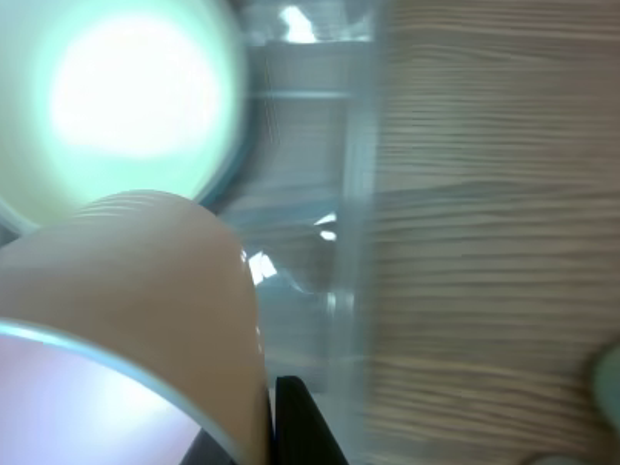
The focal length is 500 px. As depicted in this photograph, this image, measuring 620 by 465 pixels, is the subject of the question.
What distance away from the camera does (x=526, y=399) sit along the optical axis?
1.107 ft

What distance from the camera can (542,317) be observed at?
336 millimetres

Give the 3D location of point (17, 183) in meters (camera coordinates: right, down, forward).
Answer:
(-0.175, -0.029, 0.281)

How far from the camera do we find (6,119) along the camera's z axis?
0.283 m

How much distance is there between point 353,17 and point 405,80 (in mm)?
57

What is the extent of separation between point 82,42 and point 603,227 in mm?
343

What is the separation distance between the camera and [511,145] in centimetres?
33.7

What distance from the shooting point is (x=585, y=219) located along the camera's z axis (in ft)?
1.095

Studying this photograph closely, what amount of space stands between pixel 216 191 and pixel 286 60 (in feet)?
0.342

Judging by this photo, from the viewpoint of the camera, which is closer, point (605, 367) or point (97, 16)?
point (97, 16)

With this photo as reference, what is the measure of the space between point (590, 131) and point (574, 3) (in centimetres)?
8.3

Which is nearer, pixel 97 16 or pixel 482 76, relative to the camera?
pixel 97 16

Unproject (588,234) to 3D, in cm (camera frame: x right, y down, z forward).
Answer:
(17.5, 0.1, 33.4)

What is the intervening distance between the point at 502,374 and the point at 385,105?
19.3 cm

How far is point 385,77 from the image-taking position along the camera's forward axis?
344 mm

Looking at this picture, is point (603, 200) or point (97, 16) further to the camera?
point (603, 200)

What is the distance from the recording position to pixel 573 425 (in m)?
0.335

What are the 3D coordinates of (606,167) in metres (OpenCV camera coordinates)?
(0.186, -0.042, 0.333)

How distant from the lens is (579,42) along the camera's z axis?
0.333 metres

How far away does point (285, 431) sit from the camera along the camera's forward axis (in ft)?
0.232

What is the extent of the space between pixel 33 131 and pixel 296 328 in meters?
0.215
